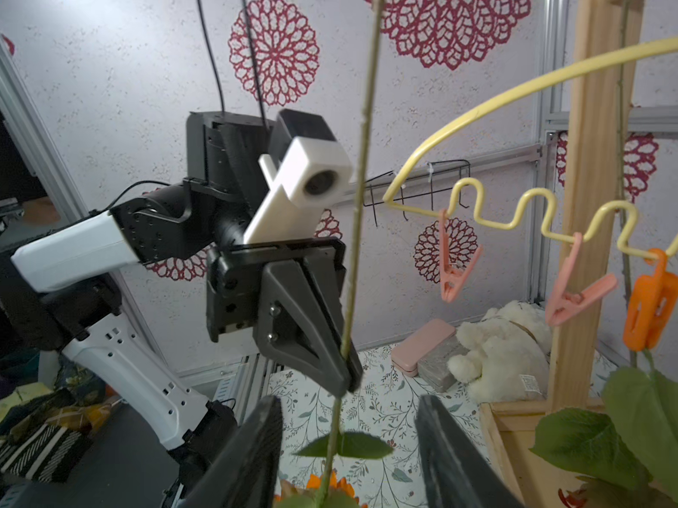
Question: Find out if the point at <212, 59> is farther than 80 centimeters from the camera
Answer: no

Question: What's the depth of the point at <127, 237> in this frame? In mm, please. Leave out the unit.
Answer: 267

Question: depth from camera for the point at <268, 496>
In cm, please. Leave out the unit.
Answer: 8.1

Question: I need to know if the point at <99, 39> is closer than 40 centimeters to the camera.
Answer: no

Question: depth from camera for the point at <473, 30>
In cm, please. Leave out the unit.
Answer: 56.3

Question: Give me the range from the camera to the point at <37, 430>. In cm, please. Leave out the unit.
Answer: 58.7

